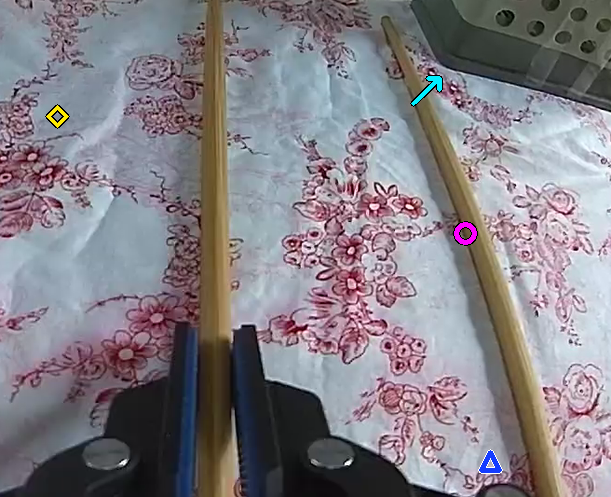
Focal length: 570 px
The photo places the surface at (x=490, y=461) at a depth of 13.7 centimeters.
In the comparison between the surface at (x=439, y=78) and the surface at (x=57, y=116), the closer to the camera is the surface at (x=57, y=116).
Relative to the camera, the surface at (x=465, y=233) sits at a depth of 18.0 centimeters.
